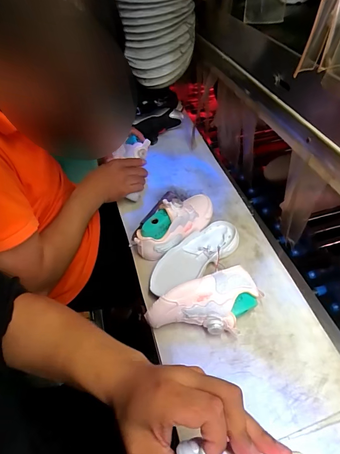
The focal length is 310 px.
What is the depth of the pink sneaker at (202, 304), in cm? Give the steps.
Edge pixels: (152, 327), (257, 289)
Real span across the line of sight ≈ 18.1 cm
Span in pixels = √((257 - 152)² + (327 - 289)²) = 112 px
Depth = focal length × real span / span in pixels = 310 × 18.1 / 112 = 50.1 cm
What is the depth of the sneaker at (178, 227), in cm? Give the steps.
Edge pixels: (136, 247), (208, 197)
Real span across the line of sight ≈ 18.0 cm
Span in pixels = √((208 - 136)² + (247 - 197)²) = 88 px
Depth = focal length × real span / span in pixels = 310 × 18.0 / 88 = 63.4 cm
